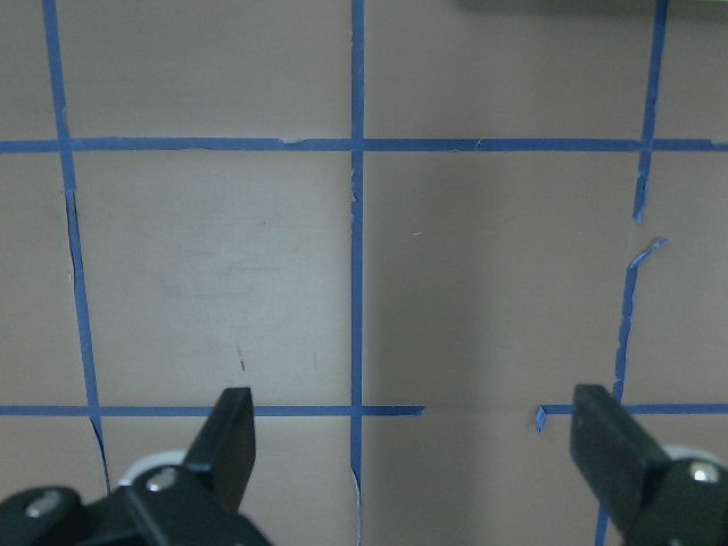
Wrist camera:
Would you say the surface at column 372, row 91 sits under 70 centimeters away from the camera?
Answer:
yes
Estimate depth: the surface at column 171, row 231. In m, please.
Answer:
0.444
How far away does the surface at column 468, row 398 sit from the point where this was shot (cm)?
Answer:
48.3
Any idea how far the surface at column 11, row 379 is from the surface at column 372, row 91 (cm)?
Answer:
40.4
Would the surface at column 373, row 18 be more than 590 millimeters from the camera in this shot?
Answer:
no
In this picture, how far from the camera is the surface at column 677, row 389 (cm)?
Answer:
48.4
